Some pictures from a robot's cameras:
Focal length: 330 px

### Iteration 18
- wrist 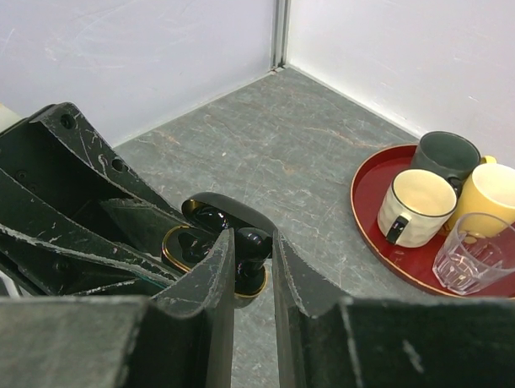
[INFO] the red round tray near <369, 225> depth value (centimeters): 51.3

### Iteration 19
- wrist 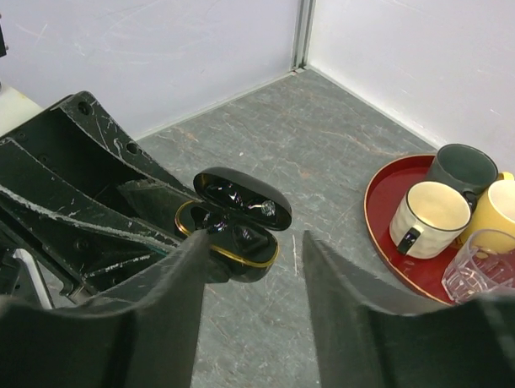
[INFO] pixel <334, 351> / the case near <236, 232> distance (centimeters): 7.9

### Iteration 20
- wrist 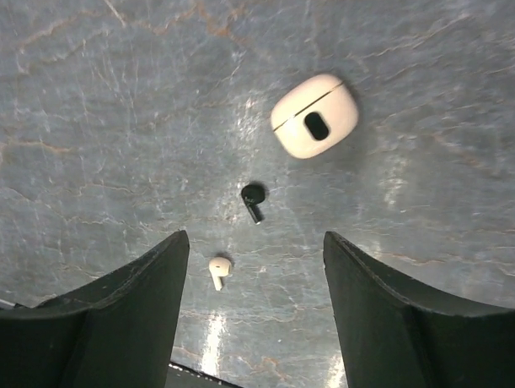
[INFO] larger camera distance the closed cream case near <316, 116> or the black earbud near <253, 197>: black earbud
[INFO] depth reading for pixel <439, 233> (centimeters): 22.8
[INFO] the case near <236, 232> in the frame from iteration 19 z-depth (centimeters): 15.8

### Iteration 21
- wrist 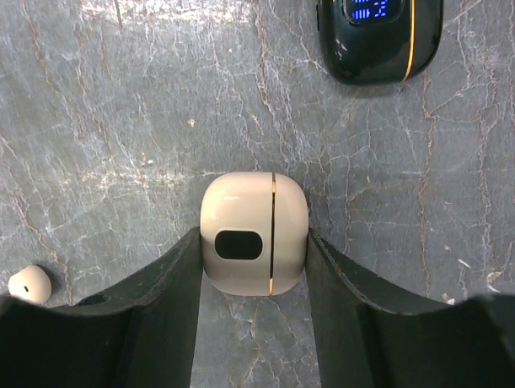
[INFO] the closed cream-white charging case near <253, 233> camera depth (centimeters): 12.8
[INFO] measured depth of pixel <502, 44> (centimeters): 13.7
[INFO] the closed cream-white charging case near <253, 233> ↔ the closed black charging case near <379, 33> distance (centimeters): 8.6
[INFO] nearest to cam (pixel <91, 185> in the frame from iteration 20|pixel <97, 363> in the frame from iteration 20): pixel <97, 363> in the frame from iteration 20
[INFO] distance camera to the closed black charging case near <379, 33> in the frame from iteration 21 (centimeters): 11.5
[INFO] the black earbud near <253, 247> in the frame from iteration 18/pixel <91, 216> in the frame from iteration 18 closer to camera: black earbud near <253, 247> in the frame from iteration 18
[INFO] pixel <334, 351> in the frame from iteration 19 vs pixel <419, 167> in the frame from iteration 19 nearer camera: pixel <334, 351> in the frame from iteration 19
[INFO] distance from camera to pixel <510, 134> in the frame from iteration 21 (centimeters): 14.6
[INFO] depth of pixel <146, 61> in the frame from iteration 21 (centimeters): 13.6
